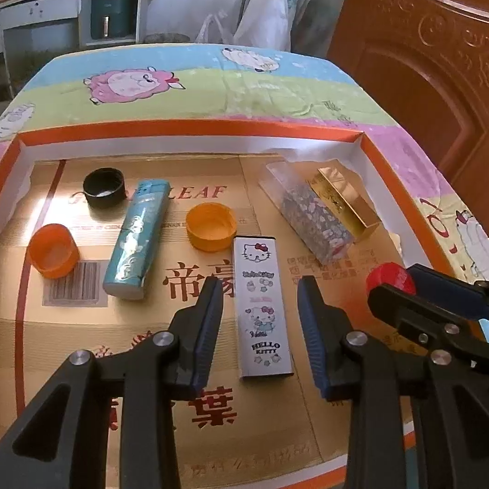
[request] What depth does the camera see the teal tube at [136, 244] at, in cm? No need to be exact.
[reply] The distance from the camera to the teal tube at [136, 244] is 14 centimeters.
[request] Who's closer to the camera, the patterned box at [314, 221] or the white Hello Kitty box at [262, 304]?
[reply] Of the patterned box at [314, 221] and the white Hello Kitty box at [262, 304], the one in front from the camera's view is the white Hello Kitty box.
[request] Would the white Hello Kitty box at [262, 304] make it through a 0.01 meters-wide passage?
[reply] no
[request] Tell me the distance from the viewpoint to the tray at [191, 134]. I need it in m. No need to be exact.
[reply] In camera coordinates, the tray at [191, 134] has a depth of 0.21 meters.
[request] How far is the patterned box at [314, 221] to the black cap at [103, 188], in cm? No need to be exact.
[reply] The distance of the patterned box at [314, 221] from the black cap at [103, 188] is about 14 centimeters.
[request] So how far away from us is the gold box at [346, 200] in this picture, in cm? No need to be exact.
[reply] The z-distance from the camera to the gold box at [346, 200] is 19 centimeters.
